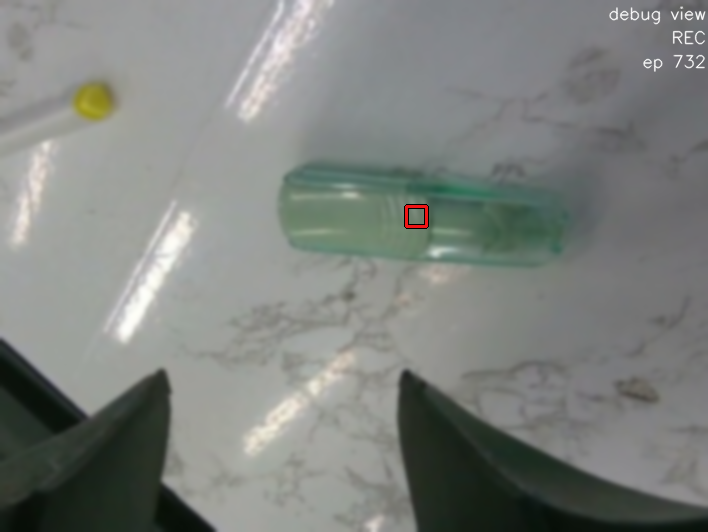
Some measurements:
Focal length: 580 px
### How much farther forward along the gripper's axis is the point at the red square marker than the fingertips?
The point at the red square marker: 0.046 meters.

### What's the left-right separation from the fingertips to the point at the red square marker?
My estimate is 0.039 meters right.

